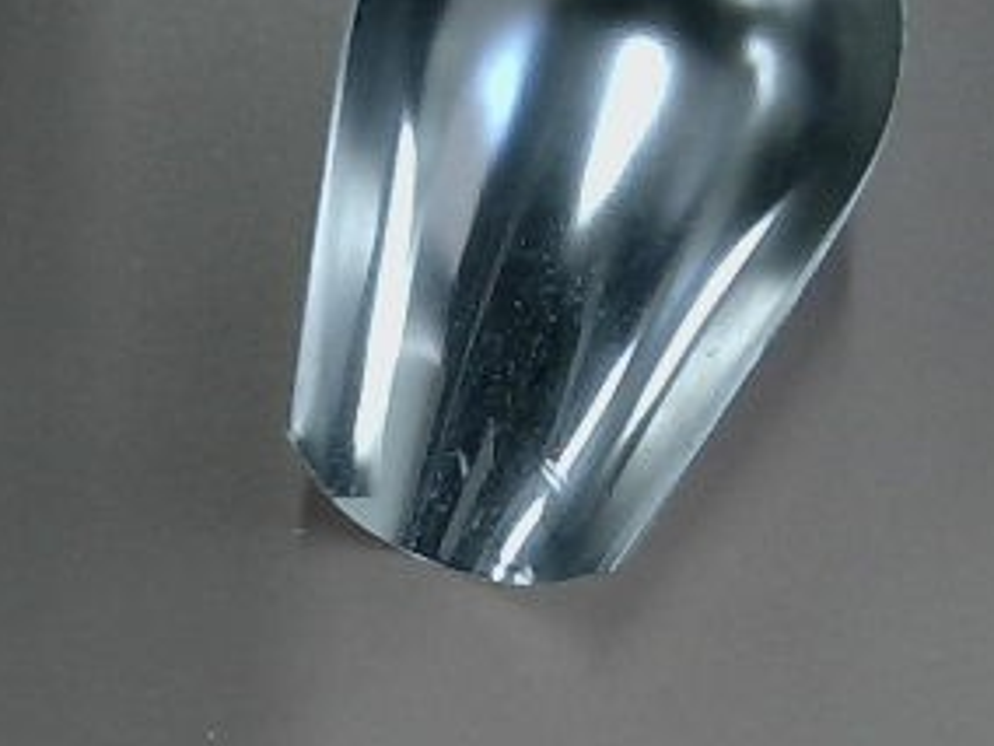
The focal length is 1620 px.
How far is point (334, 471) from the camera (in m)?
0.310
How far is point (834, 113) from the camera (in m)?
0.294
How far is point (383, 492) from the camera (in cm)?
31.2
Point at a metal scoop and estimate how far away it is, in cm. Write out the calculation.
Location: (617, 99)
Opposite edges: (335, 120), (840, 221)
Size in pixels = √((840 − 335)² + (221 − 120)²) = 515 px
Actual size ≈ 9.4 cm
Distance from the camera = focal length × actual size / size in pixels = 1620 × 9.4 / 515 = 29.6 cm
